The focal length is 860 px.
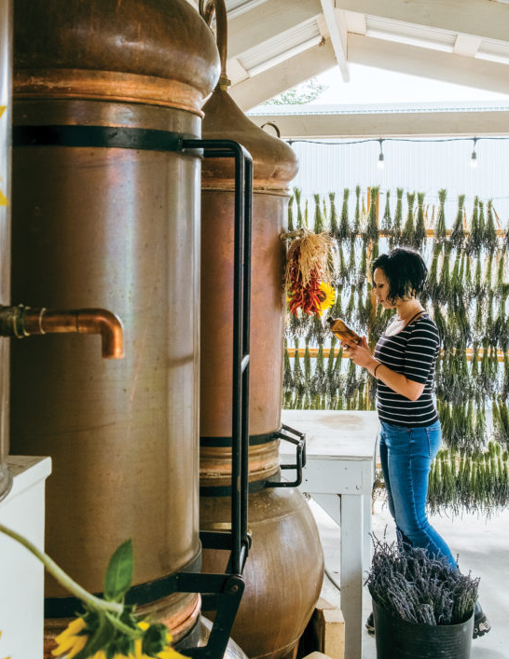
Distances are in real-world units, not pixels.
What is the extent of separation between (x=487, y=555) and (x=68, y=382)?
13.5 feet

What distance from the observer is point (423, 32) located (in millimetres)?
5143

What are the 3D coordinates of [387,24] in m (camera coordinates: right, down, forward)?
(0.82, -1.89, 5.23)

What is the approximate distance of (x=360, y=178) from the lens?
641 centimetres

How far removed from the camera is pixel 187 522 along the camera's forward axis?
1.30 meters

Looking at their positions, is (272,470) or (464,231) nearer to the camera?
(272,470)

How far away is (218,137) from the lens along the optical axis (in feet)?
6.70

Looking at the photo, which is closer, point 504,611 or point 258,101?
point 504,611

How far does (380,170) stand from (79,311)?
5.10 meters

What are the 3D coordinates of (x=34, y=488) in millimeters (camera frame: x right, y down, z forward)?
(-238, 173, 939)

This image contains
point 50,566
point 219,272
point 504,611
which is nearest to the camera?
point 50,566

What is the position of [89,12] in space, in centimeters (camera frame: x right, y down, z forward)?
(-22, -42, 112)

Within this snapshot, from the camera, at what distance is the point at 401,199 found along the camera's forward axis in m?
5.27

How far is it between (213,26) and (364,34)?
6.03ft

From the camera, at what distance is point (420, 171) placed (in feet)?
19.7

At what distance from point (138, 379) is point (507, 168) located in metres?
5.82

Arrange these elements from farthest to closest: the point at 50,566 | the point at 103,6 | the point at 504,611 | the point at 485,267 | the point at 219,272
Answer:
the point at 485,267 → the point at 504,611 → the point at 219,272 → the point at 103,6 → the point at 50,566

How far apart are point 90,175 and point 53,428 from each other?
34cm

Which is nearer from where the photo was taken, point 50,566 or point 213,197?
point 50,566

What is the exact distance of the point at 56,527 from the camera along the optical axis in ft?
3.89

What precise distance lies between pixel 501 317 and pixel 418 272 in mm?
1885

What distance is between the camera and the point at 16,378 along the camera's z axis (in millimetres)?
1174

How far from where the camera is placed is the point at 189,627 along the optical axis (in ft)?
4.43
